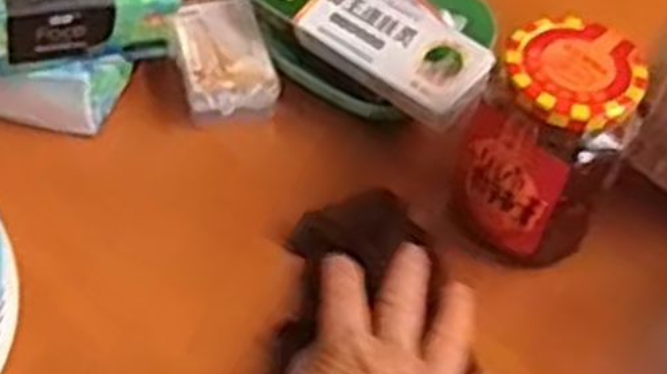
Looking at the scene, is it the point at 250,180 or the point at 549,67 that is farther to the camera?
the point at 250,180

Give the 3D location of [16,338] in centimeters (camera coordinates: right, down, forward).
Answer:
(-15.8, 7.6, 52.5)

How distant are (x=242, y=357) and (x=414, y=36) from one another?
202mm

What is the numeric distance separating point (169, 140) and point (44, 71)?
0.278 feet

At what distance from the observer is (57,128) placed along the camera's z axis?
23.81 inches

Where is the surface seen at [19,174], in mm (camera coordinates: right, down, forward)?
(-174, -7, 583)

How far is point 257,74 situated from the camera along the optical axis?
618 mm

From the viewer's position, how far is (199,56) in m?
0.614

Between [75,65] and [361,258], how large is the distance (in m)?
0.190

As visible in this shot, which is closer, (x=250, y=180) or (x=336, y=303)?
(x=336, y=303)

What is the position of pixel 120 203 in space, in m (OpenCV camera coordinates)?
(-0.118, 0.009, 0.588)

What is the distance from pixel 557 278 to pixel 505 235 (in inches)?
1.53

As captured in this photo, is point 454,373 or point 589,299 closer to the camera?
point 454,373

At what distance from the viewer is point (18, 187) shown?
578 mm

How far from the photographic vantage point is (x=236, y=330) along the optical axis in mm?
544

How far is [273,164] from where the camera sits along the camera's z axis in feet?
2.021

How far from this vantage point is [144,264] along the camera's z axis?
0.566 metres

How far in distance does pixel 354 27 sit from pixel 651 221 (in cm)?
19.2

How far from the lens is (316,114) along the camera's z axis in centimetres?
64.2

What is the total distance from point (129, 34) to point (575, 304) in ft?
0.916

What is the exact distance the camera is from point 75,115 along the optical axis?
601 millimetres
